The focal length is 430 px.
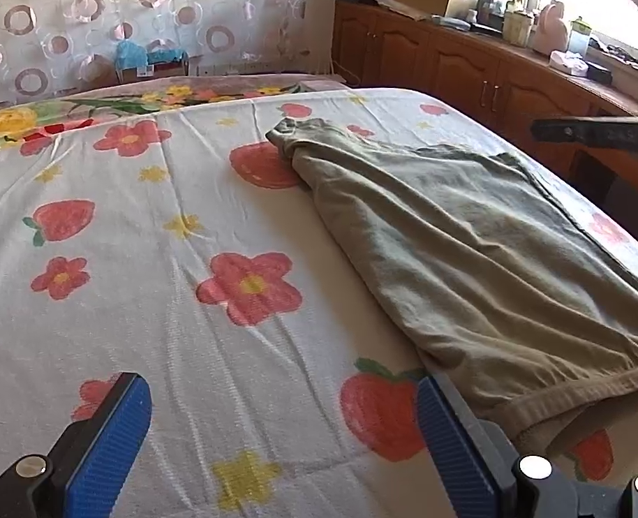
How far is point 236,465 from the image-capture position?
0.518 ft

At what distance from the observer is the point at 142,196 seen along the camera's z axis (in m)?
0.29

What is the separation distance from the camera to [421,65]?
1783mm

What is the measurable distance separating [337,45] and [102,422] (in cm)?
251.6

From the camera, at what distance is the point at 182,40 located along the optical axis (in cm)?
189.4

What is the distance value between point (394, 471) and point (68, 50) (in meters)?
2.20

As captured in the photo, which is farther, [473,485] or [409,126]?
[409,126]

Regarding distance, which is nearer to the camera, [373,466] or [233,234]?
[373,466]

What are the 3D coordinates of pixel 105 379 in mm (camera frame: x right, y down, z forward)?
(-98, 56, 178)

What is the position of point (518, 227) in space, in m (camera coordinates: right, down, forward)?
(0.152, -0.025, 0.302)

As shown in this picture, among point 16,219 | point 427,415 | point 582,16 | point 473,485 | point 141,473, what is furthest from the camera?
point 582,16

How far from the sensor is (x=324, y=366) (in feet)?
0.67

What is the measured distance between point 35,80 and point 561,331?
7.368ft

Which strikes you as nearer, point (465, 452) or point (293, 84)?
point (465, 452)

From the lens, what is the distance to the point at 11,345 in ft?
0.59

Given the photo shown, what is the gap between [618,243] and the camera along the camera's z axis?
0.33 meters

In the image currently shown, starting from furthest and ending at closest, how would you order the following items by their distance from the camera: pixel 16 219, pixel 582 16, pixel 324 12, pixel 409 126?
pixel 324 12, pixel 582 16, pixel 409 126, pixel 16 219

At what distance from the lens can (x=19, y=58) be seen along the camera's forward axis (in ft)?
5.00

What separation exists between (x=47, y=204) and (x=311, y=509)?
274 millimetres

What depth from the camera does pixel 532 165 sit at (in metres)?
0.43

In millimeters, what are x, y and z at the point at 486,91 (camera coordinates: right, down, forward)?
(668, -655, 1521)

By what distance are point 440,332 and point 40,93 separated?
2205 millimetres

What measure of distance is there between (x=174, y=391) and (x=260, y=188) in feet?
0.58
